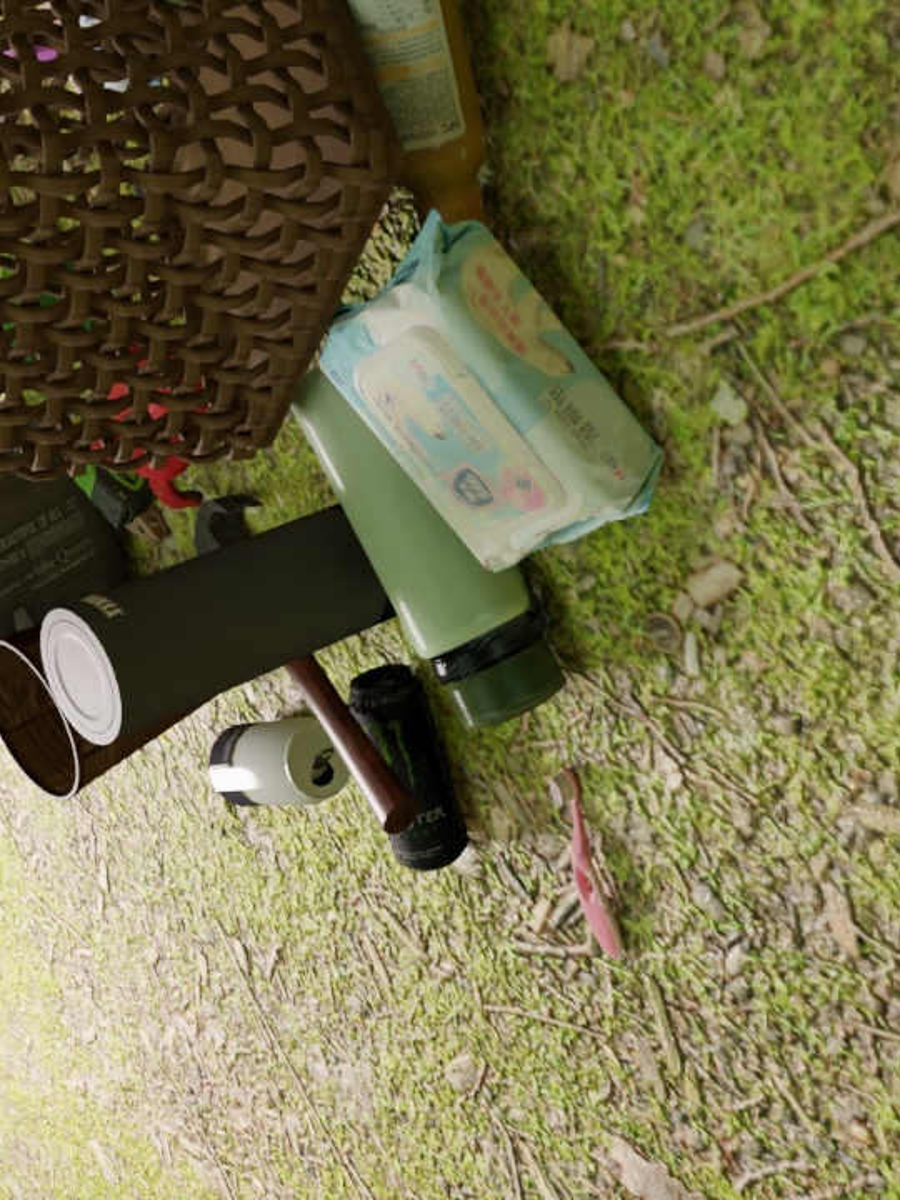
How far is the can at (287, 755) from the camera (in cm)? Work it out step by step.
Edge pixels: (208, 774), (339, 754)
Real size parallel to the image plane ≈ 9.9 cm
Size in the image = √((339 − 208)² + (774 − 754)²) = 133 px
Focal length ≈ 1530 px
Distance from the camera = focal length × real size ÷ size in the image = 1530 × 9.9 ÷ 133 = 113.9 cm
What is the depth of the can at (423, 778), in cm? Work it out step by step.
Edge pixels: (378, 666), (439, 868)
Real size parallel to the image plane ≈ 14.1 cm
Size in the image = √((439 − 378)² + (868 − 666)²) = 211 px
Distance from the camera = focal length × real size ÷ size in the image = 1530 × 14.1 ÷ 211 = 102.2 cm
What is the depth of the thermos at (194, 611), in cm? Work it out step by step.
Edge pixels: (52, 692), (376, 573)
Real size parallel to the image plane ≈ 20.9 cm
Size in the image = √((376 − 52)² + (692 − 573)²) = 345 px
Distance from the camera = focal length × real size ÷ size in the image = 1530 × 20.9 ÷ 345 = 92.7 cm
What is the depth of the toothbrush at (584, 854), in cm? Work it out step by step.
Edge pixels: (563, 770), (612, 958)
Real size parallel to the image plane ≈ 12.1 cm
Size in the image = √((612 − 563)² + (958 − 770)²) = 194 px
Distance from the camera = focal length × real size ÷ size in the image = 1530 × 12.1 ÷ 194 = 95.4 cm
